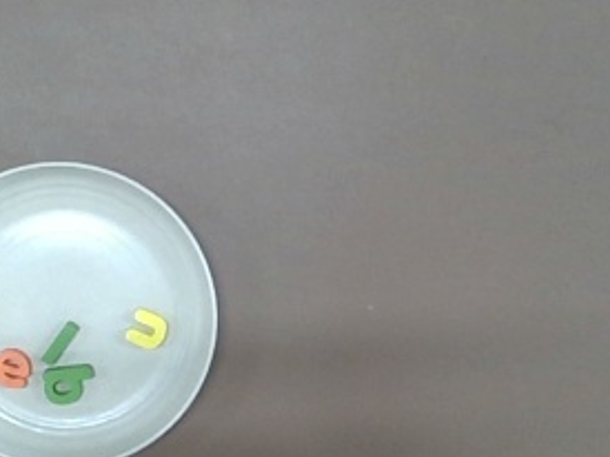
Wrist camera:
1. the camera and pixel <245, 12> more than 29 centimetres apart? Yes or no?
yes
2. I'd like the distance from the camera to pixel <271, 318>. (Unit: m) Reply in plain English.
In this image, the depth of pixel <271, 318> is roughly 0.570 metres.
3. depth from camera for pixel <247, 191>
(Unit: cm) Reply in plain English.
The range from the camera to pixel <247, 191> is 56.4 centimetres.
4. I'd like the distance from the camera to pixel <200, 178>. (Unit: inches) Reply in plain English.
The z-distance from the camera to pixel <200, 178> is 22.1 inches.
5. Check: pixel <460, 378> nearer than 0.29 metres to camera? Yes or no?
no
